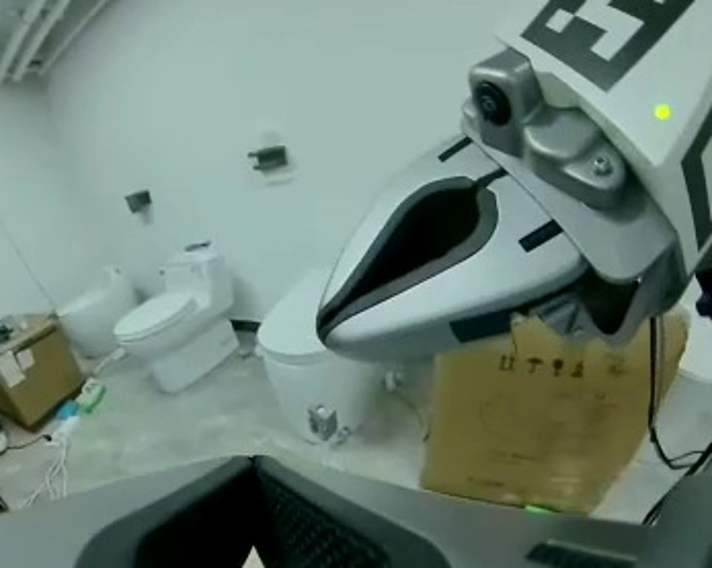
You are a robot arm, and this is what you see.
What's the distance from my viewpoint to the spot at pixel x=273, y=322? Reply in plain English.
Close to 1.13 m.
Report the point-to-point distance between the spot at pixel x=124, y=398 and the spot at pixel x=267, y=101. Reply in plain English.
It comes to 1.88 m.
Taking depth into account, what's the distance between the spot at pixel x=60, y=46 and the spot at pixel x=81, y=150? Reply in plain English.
My estimate is 0.96 m.
